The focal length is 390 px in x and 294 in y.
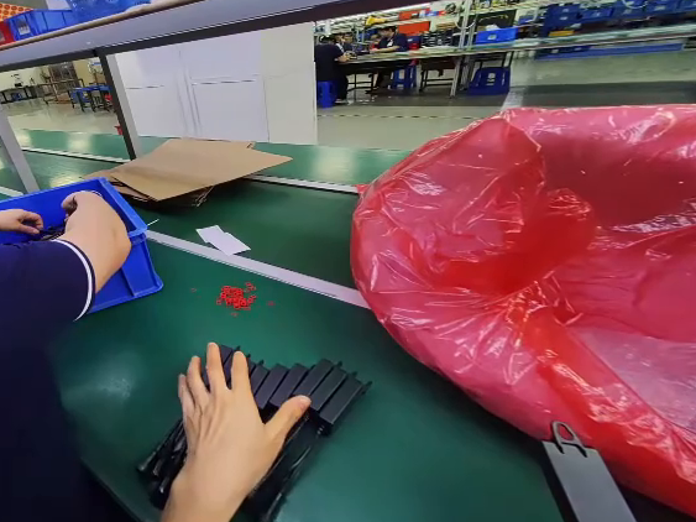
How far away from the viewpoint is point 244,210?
1.013 metres

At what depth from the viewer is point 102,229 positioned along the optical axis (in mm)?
436

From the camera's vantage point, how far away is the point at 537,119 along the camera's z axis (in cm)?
72.7

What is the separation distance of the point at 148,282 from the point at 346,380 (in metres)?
0.341

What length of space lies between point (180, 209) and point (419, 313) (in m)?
0.683

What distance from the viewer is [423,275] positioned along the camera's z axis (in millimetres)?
556

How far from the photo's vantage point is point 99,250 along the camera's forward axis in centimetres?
40.8

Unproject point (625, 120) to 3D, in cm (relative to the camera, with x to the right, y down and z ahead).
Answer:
(37.4, -27.9, 71.5)

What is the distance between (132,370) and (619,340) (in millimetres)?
544

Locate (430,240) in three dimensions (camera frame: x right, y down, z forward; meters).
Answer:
(0.094, -0.040, 0.580)

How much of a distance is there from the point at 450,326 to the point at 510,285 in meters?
0.083

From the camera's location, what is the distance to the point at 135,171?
0.994m

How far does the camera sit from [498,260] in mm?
499

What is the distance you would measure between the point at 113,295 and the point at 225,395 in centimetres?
28.5

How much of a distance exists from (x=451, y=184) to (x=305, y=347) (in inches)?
13.86

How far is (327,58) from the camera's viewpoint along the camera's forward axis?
15.087 feet

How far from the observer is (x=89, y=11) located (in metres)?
0.520

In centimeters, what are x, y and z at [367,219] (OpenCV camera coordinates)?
(2.7, -8.2, 63.3)
